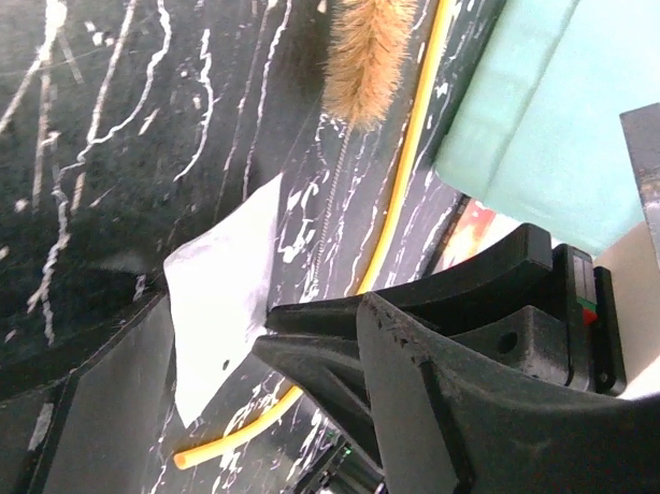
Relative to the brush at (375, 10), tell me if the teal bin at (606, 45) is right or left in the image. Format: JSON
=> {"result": "right"}
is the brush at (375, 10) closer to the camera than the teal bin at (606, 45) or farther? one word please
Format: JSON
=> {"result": "closer"}
